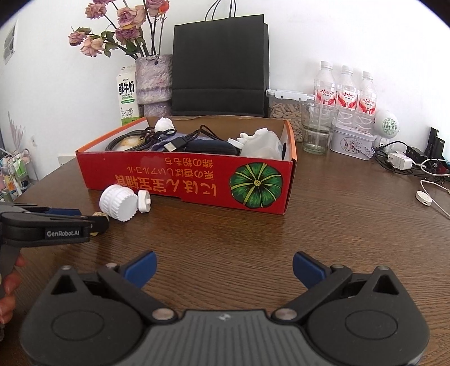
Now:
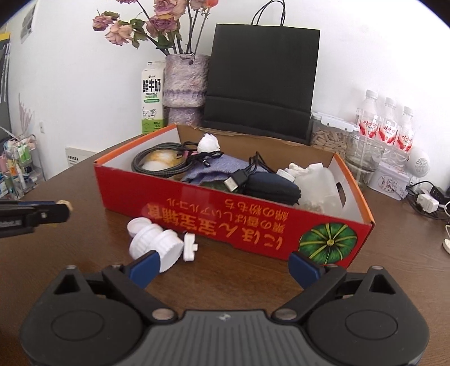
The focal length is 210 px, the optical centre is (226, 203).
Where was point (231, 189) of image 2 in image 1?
[170, 150]
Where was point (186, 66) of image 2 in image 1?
[152, 66]
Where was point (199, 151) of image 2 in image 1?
[155, 131]
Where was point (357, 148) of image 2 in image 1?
[313, 115]
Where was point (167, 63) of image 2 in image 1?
[137, 66]
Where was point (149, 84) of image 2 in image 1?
[124, 86]
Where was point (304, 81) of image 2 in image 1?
[254, 62]
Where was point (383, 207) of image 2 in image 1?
[345, 166]
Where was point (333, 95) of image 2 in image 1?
[290, 72]
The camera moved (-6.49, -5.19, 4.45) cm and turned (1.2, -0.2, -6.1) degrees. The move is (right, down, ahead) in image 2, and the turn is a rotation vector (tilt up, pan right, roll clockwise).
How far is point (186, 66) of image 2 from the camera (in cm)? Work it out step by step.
Same point in image 1: (152, 66)
Lens distortion: too large to triangulate
Estimated depth ≈ 43.2 cm
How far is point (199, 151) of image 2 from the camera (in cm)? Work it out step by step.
Same point in image 1: (155, 131)
Lens distortion: too large to triangulate
Estimated depth ≈ 27.2 cm
